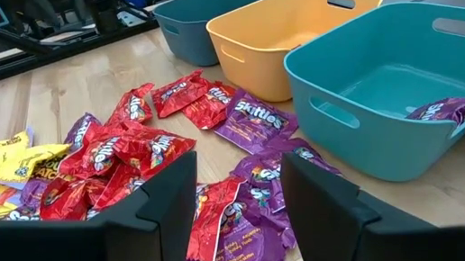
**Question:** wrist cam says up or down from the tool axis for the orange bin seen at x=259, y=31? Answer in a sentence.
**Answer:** Camera frame says up.

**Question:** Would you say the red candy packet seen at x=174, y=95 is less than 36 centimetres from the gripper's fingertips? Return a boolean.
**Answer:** True

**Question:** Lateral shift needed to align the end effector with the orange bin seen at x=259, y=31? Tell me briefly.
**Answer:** Estimate: 5.6 centimetres to the right.

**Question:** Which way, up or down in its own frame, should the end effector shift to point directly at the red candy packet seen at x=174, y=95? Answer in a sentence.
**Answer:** Shift down.

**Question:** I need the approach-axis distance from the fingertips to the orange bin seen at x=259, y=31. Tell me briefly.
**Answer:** Roughly 35.6 centimetres ahead of the tips.

